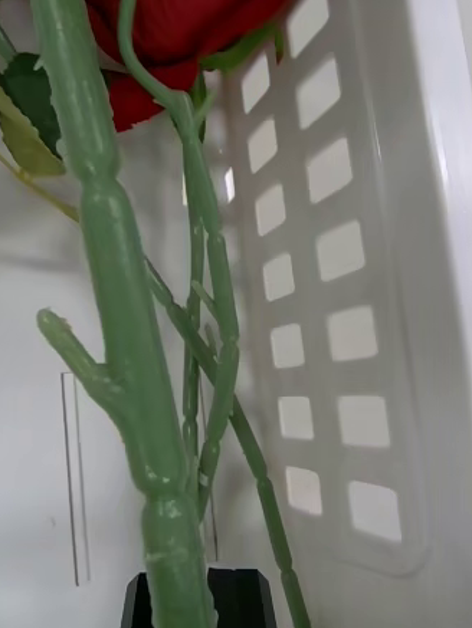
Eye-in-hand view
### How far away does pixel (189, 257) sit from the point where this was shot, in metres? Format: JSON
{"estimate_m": 0.207}

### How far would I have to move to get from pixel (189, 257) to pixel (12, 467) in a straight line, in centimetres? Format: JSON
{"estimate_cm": 9.6}

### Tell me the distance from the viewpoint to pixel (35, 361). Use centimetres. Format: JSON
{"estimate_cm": 19.1}

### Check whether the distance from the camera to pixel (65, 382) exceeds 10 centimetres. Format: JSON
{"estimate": true}

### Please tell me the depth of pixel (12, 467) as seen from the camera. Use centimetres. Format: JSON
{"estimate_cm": 18.5}

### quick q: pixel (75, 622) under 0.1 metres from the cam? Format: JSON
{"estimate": false}

